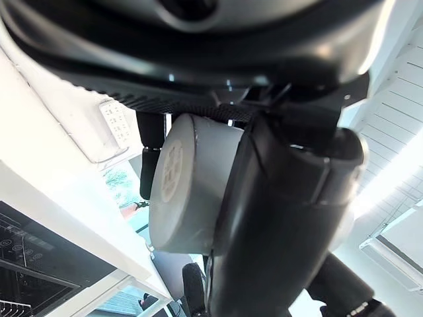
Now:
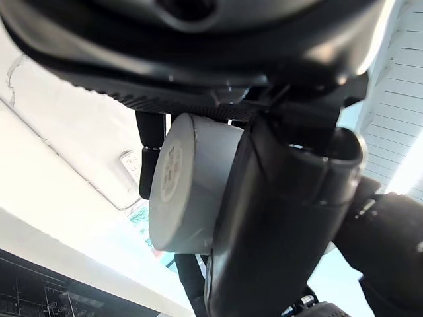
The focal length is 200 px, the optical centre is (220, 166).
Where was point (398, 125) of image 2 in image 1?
[383, 138]
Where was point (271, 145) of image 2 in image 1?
on the gripper
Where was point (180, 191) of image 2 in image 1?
on the gripper
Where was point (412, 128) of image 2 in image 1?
[395, 143]
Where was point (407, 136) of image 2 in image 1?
[388, 150]
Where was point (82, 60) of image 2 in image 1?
on the gripper
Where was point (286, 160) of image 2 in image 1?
on the gripper
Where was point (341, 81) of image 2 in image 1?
on the gripper
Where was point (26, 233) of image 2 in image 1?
out of view
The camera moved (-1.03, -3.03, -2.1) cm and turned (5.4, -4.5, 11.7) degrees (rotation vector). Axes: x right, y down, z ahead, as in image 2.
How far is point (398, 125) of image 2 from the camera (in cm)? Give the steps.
In image 1: (383, 138)
Lens distortion: small
With the camera's turn undone = (383, 138) rotated by (-5.4, 4.5, -11.7) degrees = (400, 120)
Parallax in y = 120 - 125 = -5 px, too small to triangulate
Depth ≈ 138.6 cm
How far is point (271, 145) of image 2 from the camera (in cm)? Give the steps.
In image 1: it moves with the camera, so can't triangulate
Depth ≈ 5.4 cm
